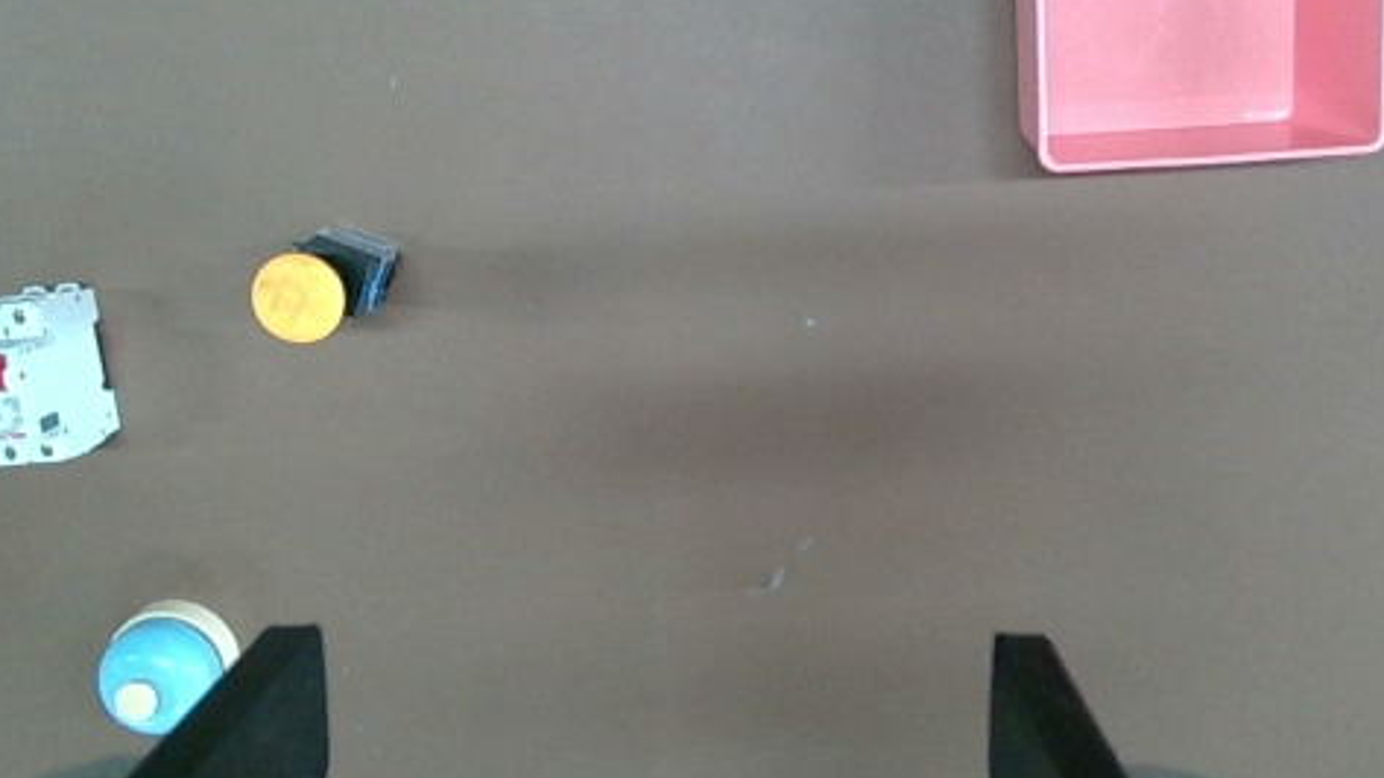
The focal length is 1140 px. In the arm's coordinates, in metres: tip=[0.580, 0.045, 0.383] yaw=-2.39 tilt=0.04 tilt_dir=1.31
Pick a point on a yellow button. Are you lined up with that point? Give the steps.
Yellow button: pixel (299, 296)
Where the gripper would land: (740, 264)
Error right in the image ≈ -0.185 m
Error up in the image ≈ -0.001 m
Image right, in the arm's axes = (cos(yaw), sin(yaw)) = (cos(-2.39), sin(-2.39)) = (-0.731, -0.683)
Image up, in the arm's axes = (-sin(yaw), cos(yaw)) = (0.683, -0.731)
Move = error right × image right + error up × image up = -0.185 × (-0.731, -0.683) + (-0.001) × (0.683, -0.731) = (0.135, 0.127) m
Target = tip + move = (0.580, 0.045) + (0.135, 0.127) = (0.715, 0.172) m
Length of the move = √(0.135² + 0.127²) = 0.185 m
Lined up (within 0.02 m)? 0.185 ≥ 0.02, so no
